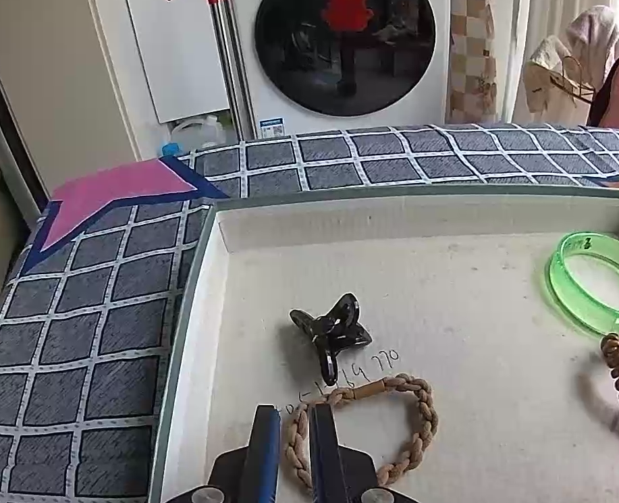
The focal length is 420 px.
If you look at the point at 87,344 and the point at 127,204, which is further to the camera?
the point at 127,204

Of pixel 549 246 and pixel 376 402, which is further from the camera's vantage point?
pixel 549 246

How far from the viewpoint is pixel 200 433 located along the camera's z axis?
0.15 m

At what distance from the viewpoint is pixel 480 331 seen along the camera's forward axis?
7.15 inches

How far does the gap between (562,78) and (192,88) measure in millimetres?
950

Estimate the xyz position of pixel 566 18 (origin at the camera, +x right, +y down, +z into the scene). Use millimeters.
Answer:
(673, -647, 827)

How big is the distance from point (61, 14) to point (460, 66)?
1.09 meters

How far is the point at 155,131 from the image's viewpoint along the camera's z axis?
1087mm

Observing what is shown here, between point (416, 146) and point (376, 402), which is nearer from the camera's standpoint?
point (376, 402)

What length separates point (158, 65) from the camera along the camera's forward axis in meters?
1.02

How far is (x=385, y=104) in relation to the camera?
1165 millimetres

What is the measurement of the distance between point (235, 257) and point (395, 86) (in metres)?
1.06

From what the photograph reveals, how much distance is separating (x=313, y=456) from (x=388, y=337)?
3.96 inches

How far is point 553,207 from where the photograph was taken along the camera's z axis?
223 millimetres

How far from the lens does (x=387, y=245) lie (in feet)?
0.76

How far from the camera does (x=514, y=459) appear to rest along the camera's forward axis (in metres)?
0.13

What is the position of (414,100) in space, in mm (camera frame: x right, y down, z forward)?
(313, -463, 1177)

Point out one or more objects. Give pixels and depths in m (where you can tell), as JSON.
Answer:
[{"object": "washing machine", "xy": [346, 31], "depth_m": 1.008}, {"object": "pink star", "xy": [102, 200], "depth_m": 0.314}, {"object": "shallow beige tray", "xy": [425, 226], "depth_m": 0.230}, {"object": "grey checked cloth", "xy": [75, 363], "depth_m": 0.192}, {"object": "tan braided bracelet", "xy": [416, 421]}, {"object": "green translucent bangle", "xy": [605, 281]}]
